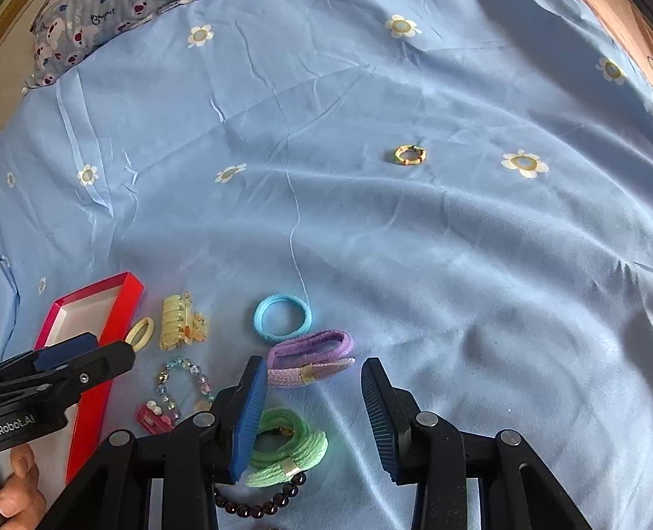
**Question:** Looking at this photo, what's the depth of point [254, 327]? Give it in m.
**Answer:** 0.178

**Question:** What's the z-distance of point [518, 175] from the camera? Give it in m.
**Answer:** 0.197

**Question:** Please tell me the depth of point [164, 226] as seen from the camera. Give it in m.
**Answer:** 0.324

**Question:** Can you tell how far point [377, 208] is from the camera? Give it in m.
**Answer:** 0.209

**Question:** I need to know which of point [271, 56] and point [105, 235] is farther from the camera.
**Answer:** point [105, 235]

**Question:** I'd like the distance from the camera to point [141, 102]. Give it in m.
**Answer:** 0.381

